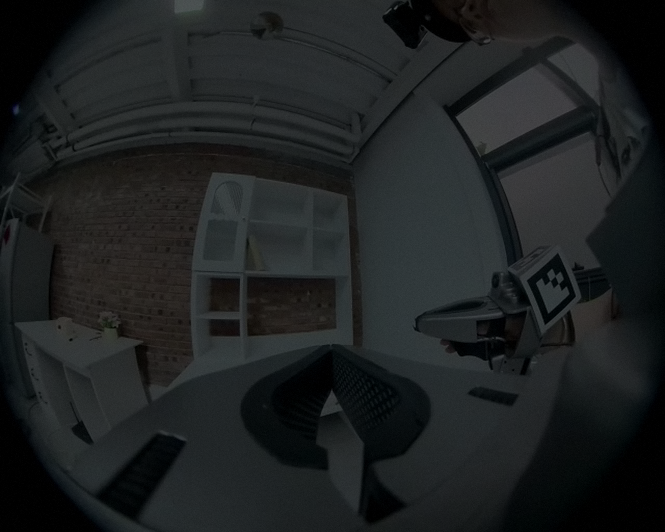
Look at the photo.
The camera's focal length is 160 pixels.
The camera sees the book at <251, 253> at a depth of 88.6 cm.
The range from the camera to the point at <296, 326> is 120.5 cm.
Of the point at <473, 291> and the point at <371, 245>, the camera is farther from the point at <371, 245>.
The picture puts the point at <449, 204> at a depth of 75.3 cm.
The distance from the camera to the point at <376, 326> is 127.8 cm.
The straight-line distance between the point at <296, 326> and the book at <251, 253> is 68.4 cm.
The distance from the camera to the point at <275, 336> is 106.4 cm.
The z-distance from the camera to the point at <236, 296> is 104.5 cm.
